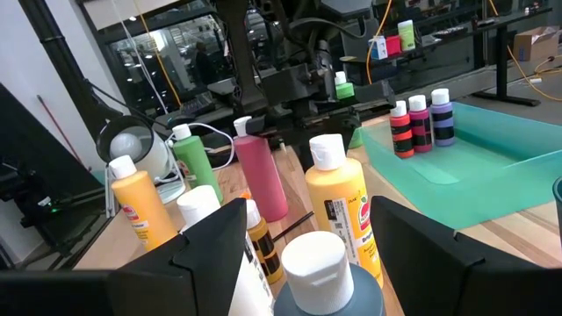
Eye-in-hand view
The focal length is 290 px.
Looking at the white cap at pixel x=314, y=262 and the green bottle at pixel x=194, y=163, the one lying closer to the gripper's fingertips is the white cap.
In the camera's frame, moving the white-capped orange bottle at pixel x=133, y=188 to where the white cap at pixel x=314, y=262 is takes 8.4 inches right, 0.2 inches down and 9.8 inches back.
